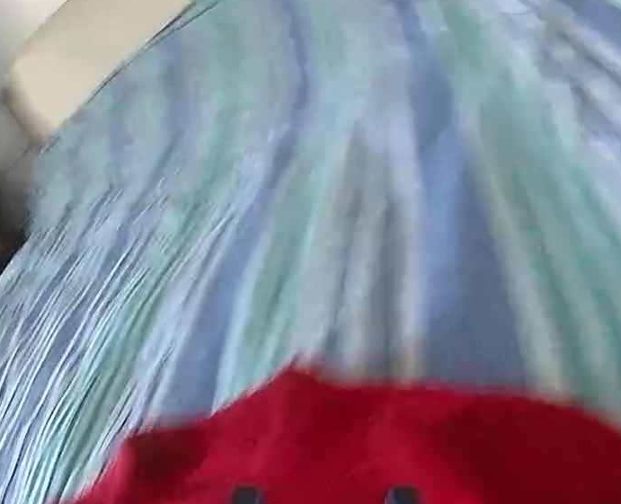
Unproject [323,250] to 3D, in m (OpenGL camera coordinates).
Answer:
(0.010, 0.001, -0.403)

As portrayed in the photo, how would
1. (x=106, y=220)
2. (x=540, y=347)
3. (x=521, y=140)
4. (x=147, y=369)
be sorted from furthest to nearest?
(x=106, y=220), (x=147, y=369), (x=521, y=140), (x=540, y=347)

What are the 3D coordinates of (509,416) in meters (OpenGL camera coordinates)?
(0.076, -0.061, -0.196)

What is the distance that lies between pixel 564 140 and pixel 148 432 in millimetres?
324

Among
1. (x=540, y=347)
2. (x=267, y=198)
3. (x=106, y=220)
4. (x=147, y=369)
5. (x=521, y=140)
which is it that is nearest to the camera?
(x=540, y=347)

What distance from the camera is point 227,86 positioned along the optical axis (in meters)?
1.094

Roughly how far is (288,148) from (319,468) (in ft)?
1.668

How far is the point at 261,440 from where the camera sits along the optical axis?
261 millimetres

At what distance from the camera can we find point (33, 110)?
165.1 cm

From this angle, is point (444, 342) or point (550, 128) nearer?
point (444, 342)

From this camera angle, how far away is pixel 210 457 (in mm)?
283

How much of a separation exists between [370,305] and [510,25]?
412mm

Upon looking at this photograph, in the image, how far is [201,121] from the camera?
3.522 ft

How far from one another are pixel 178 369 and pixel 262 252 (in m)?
0.124

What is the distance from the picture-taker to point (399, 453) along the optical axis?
205mm

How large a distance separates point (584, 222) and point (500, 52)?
305mm

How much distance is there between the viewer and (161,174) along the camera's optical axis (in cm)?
99.3

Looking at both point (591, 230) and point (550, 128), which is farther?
point (550, 128)

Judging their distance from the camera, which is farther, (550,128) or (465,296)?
(550,128)

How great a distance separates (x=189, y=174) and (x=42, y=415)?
18.68 inches

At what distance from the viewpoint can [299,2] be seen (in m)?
1.071

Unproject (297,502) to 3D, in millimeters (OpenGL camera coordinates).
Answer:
(-6, -108, -224)

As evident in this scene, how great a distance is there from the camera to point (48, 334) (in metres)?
0.719
